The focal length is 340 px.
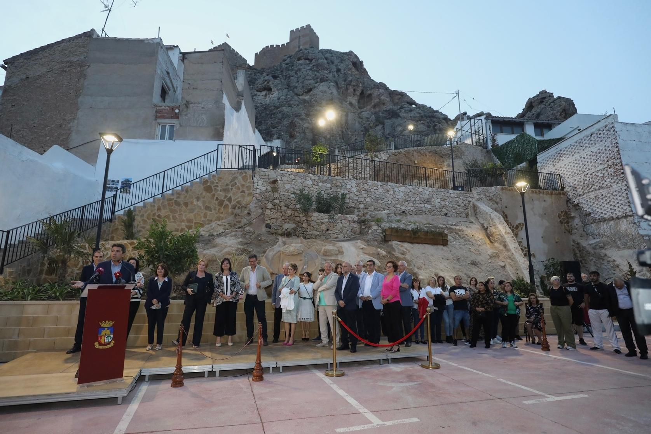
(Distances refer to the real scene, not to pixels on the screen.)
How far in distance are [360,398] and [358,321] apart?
3.02m

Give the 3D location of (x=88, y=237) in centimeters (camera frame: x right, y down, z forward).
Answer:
(-763, 65, 1102)

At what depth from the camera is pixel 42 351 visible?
6.20m

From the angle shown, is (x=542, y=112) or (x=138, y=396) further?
(x=542, y=112)

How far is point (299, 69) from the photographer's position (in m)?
40.5

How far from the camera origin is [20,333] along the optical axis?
6.22m

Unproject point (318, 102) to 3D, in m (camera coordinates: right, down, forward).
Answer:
(-0.70, -12.12, 36.06)

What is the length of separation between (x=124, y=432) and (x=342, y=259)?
8183 millimetres

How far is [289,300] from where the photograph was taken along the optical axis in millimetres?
6773

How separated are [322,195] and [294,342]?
7945mm

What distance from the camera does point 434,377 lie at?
5074 millimetres

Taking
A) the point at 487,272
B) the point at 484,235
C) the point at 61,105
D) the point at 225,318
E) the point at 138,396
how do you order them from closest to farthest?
the point at 138,396
the point at 225,318
the point at 487,272
the point at 484,235
the point at 61,105

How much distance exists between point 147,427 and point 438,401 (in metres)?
3.13

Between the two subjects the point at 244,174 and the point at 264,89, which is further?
the point at 264,89

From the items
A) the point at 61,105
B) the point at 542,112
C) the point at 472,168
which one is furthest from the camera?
the point at 542,112

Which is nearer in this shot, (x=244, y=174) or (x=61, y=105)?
(x=244, y=174)

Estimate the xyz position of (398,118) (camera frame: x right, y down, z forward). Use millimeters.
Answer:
(8050, -10898, 37656)

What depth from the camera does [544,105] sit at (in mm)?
34625

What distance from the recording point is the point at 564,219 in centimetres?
1795

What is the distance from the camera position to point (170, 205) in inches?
496

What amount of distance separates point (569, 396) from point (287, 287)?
186 inches

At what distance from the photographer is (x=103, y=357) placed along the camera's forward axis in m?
4.16

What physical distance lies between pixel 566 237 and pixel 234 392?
62.6 ft
